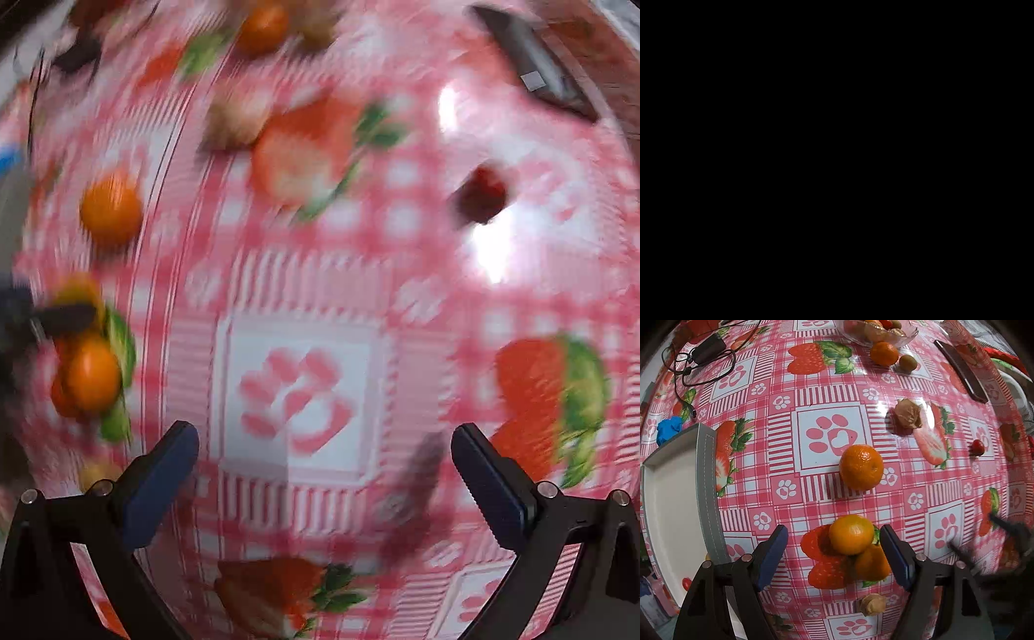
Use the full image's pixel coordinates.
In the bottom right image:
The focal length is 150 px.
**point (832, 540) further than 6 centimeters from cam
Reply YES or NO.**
YES.

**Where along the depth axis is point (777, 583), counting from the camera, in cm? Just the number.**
13.7

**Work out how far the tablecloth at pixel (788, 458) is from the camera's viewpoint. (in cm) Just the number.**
14.0

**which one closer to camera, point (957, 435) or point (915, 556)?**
point (915, 556)

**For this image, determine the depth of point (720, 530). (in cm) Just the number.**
13.0

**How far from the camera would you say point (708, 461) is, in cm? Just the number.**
12.1

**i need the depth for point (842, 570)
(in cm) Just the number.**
14.1

